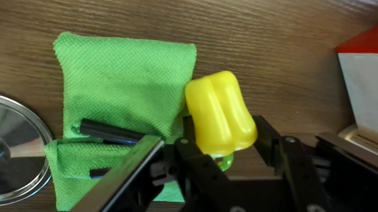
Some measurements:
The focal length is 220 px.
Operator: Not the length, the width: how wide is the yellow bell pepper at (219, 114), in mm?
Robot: around 40 millimeters
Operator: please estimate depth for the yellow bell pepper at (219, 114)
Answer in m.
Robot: around 0.150 meters
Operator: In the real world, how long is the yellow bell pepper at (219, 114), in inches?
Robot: around 2.3 inches
